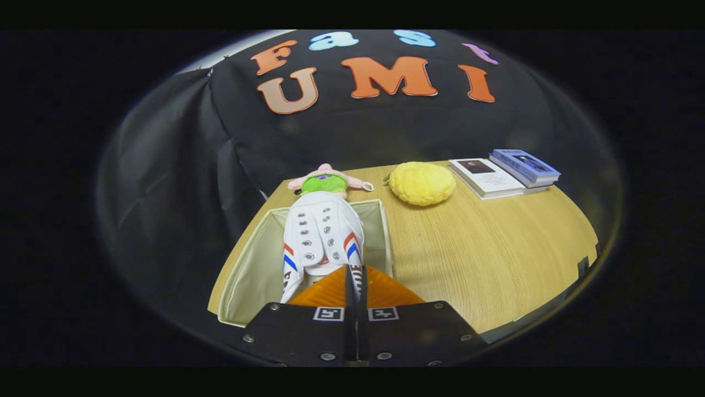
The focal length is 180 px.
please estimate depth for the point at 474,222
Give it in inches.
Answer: I'd estimate 14.4 inches.
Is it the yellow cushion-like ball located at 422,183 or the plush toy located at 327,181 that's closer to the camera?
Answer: The yellow cushion-like ball.
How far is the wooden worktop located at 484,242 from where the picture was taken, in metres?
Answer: That's 0.310 metres.
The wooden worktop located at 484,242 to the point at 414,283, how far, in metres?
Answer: Roughly 0.186 metres.
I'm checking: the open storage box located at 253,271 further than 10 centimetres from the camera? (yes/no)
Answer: yes
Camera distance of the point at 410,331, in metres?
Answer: Roughly 0.054 metres.
